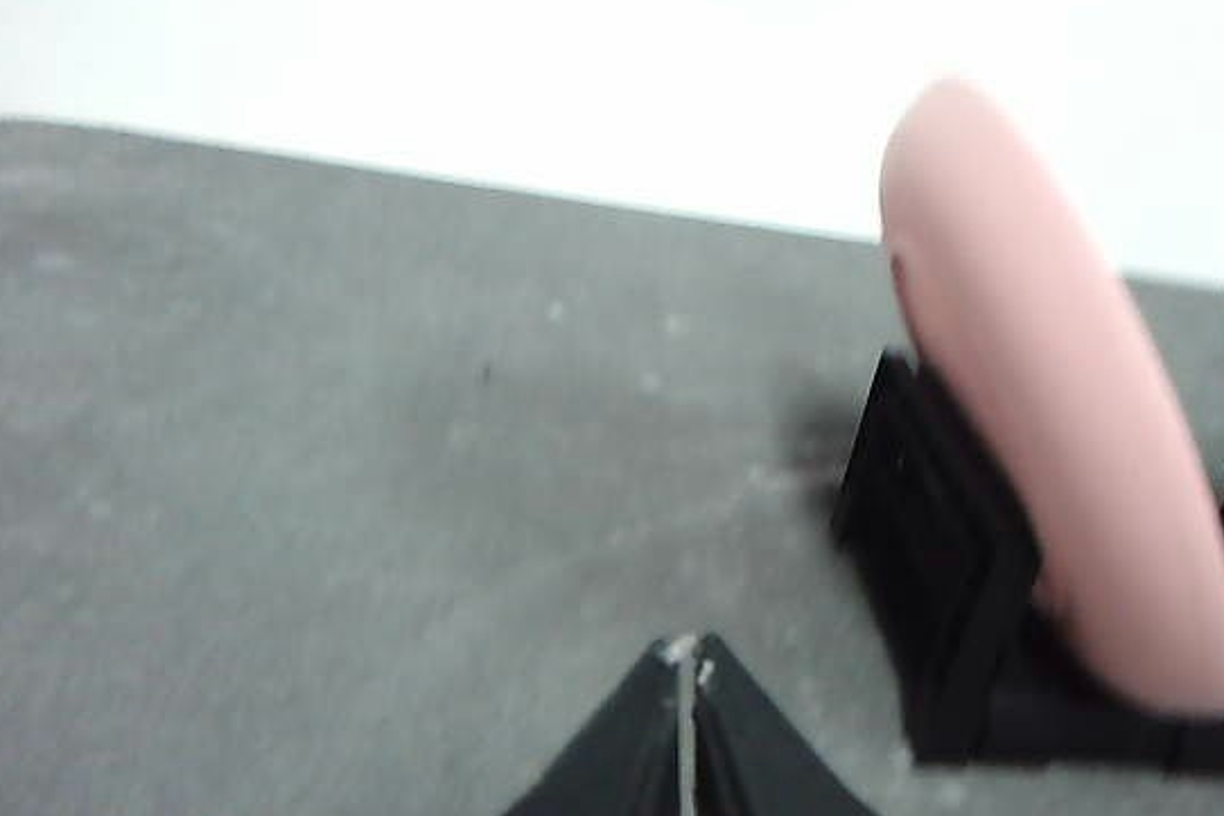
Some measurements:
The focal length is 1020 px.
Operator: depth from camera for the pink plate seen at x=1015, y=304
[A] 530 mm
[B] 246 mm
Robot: [B] 246 mm
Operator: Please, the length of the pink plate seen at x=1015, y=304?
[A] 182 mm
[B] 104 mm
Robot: [A] 182 mm
